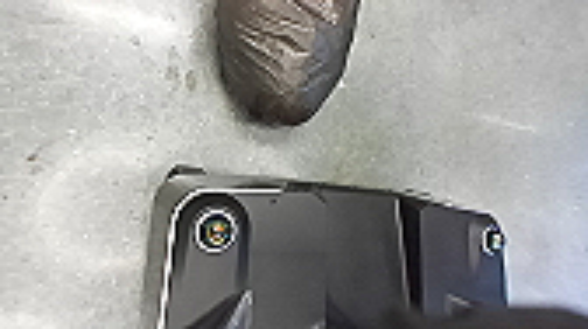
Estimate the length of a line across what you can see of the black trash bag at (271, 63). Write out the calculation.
Physical size ≈ 23.6 cm
Opposite edges: (222, 63), (344, 63)
Size in pixels = 344 − 222 = 122 px
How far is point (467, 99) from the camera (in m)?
1.055
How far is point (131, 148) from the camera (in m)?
0.641
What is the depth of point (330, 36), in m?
0.573
